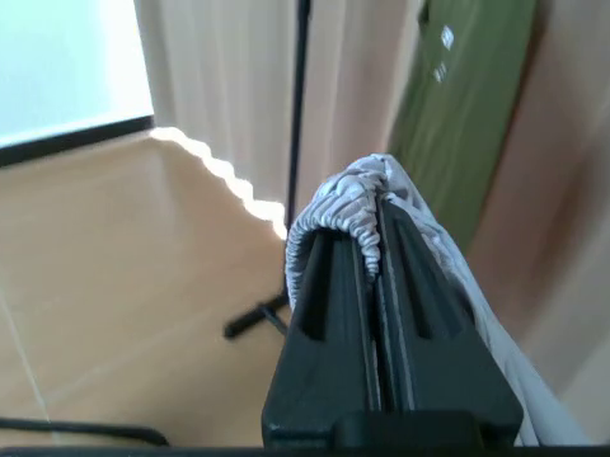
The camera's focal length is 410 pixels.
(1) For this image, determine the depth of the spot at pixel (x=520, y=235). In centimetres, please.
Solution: Roughly 73.6 centimetres
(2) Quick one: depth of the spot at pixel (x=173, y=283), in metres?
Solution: Roughly 1.200 metres
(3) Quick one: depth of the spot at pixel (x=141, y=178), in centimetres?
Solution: Roughly 157.2 centimetres
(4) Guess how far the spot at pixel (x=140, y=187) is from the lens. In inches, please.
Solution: Roughly 60.3 inches
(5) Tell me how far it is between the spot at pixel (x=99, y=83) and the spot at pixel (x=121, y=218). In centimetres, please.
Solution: Roughly 62.8 centimetres
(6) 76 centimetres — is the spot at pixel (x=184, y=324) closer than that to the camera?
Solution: No
